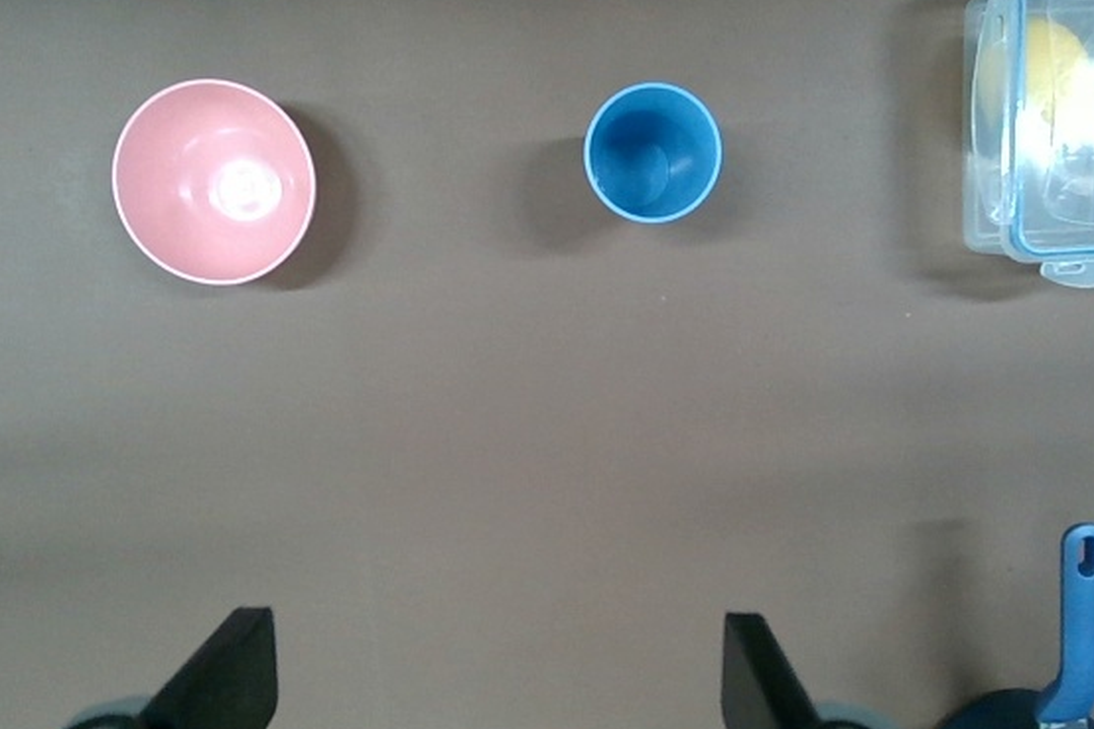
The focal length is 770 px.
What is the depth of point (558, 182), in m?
0.57
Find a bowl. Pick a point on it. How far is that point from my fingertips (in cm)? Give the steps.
Where the fingertips would meet: at (506, 629), depth: about 16.4 cm
Bowl: at (211, 162), depth: about 54.7 cm
Forward = object depth - fingertip depth = 54.7 - 16.4 = 38.3 cm
Right of the fingertips: about -23.8 cm
Down from the fingertips: about -19.6 cm
Distance = sqrt(forward^2 + right^2 + down^2) = sqrt(38.3^2 + (-23.8)^2 + (-19.6)^2) = 49.2 cm
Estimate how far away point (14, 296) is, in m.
0.57
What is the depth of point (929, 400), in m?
0.59
